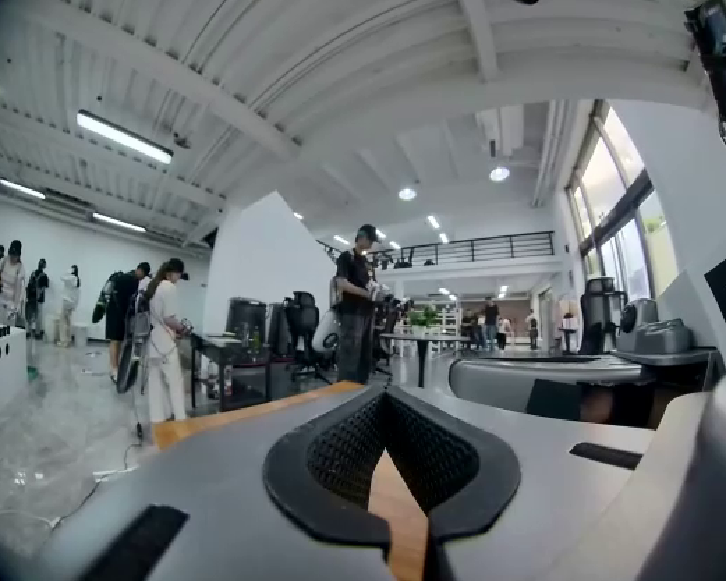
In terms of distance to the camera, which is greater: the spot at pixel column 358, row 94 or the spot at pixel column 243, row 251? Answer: The spot at pixel column 243, row 251
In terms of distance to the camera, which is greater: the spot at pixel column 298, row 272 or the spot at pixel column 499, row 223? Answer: The spot at pixel column 499, row 223
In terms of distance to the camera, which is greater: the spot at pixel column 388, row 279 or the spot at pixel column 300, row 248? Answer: The spot at pixel column 388, row 279
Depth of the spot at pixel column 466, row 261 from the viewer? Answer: 6.07 m
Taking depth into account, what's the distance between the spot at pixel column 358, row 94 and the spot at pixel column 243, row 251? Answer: 2.93 m
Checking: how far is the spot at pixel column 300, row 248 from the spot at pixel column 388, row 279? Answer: 3.09 m
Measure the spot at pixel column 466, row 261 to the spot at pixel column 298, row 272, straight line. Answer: 4.90 m
